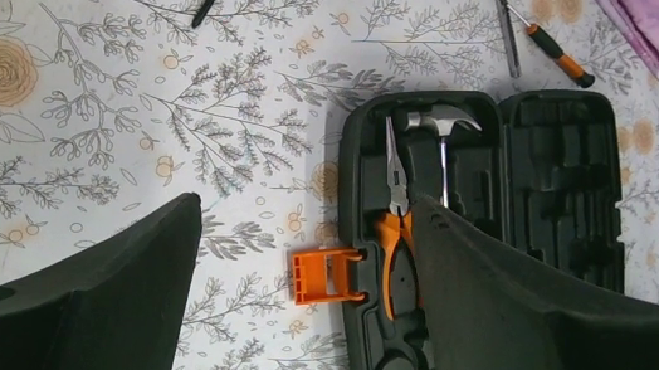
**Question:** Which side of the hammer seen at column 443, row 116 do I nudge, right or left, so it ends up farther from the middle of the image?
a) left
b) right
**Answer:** a)

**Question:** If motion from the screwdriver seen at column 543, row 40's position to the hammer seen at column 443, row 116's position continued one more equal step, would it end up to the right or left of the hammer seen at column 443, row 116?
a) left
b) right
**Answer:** a)

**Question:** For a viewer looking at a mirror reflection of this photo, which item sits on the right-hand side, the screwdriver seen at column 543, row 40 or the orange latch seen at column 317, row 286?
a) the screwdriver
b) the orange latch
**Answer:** b)

